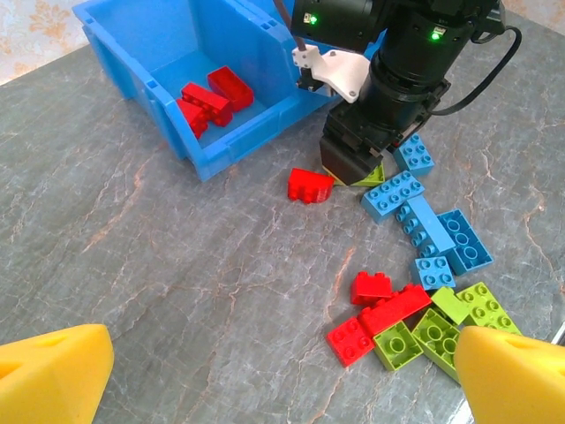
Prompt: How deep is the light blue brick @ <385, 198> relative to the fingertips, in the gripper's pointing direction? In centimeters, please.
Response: That'd be 28.1 cm.

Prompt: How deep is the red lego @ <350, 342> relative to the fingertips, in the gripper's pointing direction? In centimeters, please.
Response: That'd be 15.7 cm.

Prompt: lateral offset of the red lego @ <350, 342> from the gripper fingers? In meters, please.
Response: Looks like 0.060 m right.

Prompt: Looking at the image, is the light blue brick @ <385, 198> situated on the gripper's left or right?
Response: Right, no doubt.

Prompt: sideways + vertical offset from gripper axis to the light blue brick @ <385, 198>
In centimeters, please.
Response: Move 11.2 cm right and 7.9 cm down.

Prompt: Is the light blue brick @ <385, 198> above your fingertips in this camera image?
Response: Yes.

